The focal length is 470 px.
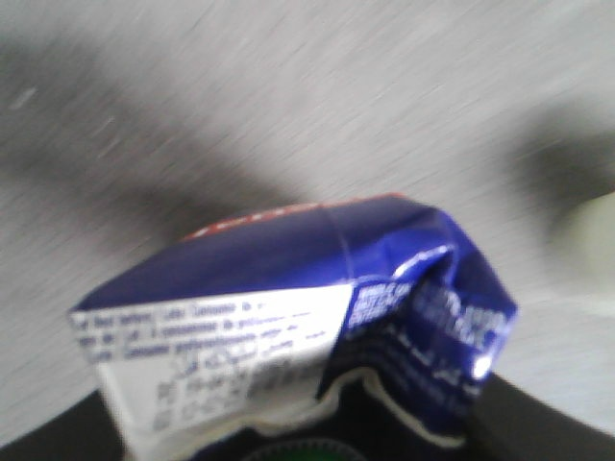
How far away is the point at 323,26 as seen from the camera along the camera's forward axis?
319 millimetres

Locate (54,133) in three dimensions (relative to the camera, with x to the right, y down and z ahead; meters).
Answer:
(-0.158, -0.047, 0.295)

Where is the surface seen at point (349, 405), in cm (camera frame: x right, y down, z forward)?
(0.7, 3.3, 7.9)

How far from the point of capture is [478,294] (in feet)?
0.219

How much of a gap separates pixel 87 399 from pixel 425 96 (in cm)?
28.9

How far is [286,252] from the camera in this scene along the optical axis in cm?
6.7

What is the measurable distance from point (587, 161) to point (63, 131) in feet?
1.132

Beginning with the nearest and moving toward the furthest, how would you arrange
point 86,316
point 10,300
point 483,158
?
point 86,316 < point 10,300 < point 483,158

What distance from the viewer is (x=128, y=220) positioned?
294mm

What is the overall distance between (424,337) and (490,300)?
0.037 ft

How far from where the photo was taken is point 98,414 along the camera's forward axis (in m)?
0.073

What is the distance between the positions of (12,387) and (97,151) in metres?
0.148

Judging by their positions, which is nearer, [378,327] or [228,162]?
[378,327]

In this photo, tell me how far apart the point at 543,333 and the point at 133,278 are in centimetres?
31.1

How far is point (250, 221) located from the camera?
2.94 inches

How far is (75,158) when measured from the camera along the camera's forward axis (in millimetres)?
295

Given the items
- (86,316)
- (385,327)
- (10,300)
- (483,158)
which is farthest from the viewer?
(483,158)

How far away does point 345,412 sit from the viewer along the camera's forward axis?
0.258 feet

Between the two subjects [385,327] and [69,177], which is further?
[69,177]

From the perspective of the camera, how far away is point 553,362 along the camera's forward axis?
1.005 feet

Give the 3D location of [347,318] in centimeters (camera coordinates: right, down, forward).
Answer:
(0.6, 1.6, 6.9)

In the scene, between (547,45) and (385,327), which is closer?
(385,327)

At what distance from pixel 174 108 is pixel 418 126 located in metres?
0.161
